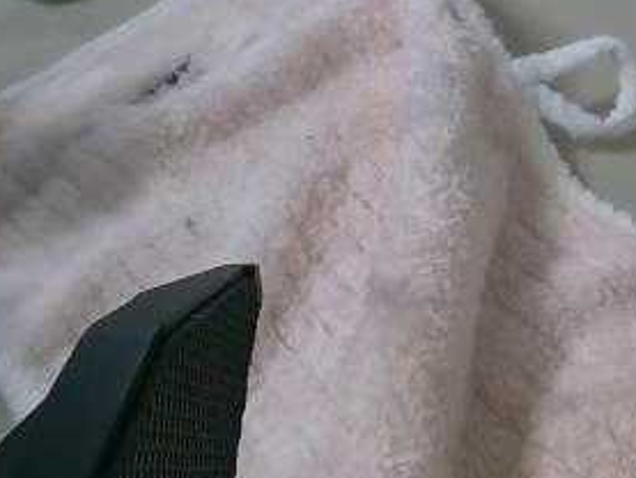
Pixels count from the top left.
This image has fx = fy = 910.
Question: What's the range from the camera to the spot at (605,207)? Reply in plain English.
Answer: Somewhere near 0.252 metres.

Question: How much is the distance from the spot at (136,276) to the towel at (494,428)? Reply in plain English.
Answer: approx 0.125 metres

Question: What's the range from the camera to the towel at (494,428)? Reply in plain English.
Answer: 0.211 metres from the camera.

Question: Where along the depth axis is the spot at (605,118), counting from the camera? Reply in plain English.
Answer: Roughly 0.270 metres.

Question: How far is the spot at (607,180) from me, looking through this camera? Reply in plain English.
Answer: Maybe 0.261 metres.

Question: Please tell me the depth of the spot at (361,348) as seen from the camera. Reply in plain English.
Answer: 0.214 metres or so.

